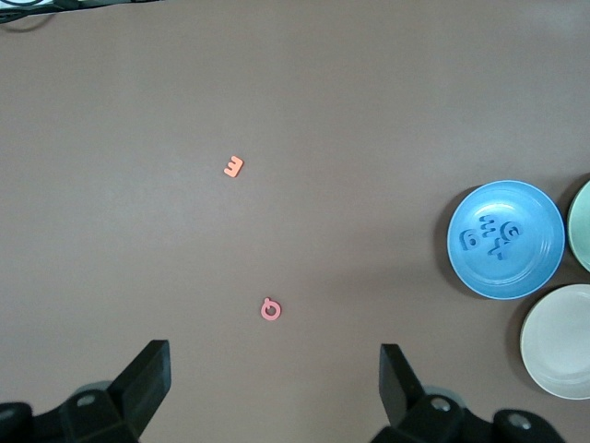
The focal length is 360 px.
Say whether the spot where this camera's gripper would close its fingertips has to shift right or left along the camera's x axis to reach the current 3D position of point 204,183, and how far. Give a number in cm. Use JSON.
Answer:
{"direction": "left", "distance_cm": 14.8}

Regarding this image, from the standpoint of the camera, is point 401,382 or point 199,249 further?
point 199,249

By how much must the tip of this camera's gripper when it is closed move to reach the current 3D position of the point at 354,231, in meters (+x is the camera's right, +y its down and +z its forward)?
(0.107, -0.053, 0.446)

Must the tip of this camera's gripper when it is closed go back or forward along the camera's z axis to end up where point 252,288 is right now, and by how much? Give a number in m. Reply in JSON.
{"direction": "forward", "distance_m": 0.448}

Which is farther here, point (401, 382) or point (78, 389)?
point (78, 389)

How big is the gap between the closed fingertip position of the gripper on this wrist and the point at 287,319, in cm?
46.2

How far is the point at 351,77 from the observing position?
59.8 centimetres

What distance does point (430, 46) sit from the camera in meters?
0.595

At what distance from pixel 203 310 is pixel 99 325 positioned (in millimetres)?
184

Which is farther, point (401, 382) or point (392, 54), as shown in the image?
point (392, 54)

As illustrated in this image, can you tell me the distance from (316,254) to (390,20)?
41.1cm

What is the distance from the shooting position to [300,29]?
59.6cm

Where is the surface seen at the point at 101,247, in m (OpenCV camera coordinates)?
(-0.336, 0.038, 0.610)

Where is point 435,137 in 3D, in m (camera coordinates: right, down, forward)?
(0.233, -0.149, 0.602)

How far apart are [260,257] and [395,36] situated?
0.436 meters

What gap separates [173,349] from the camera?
2.022ft

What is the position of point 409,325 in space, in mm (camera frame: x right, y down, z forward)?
(194, 173, 618)

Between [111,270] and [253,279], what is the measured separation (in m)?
0.245

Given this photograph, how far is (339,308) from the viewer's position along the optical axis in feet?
2.020

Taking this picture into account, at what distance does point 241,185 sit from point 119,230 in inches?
8.81

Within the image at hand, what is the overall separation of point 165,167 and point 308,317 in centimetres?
35.3

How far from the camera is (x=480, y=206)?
58.6 centimetres

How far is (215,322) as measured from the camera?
2.016 feet

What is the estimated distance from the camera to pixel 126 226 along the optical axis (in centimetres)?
60.8

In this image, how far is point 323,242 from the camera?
0.610 m
